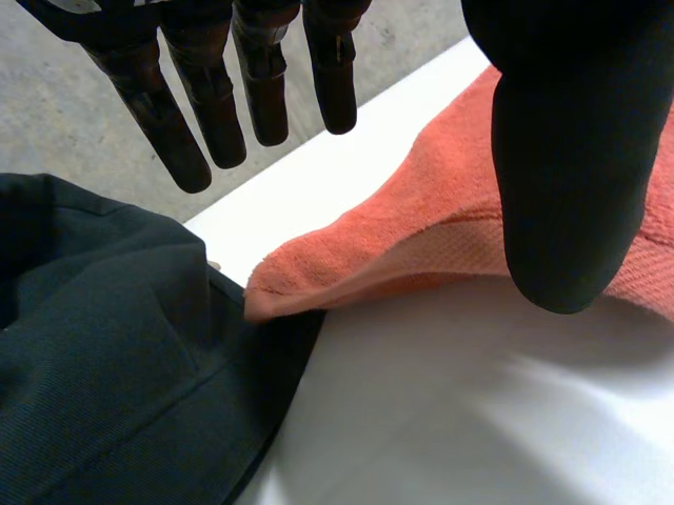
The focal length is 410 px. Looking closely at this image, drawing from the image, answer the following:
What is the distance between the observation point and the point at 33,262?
0.187m

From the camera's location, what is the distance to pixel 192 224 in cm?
60.9

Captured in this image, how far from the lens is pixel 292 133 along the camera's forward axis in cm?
66.0

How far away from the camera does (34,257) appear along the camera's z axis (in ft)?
0.615

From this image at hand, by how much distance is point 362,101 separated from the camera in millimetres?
699

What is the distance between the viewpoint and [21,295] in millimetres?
167

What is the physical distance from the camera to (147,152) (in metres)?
0.575
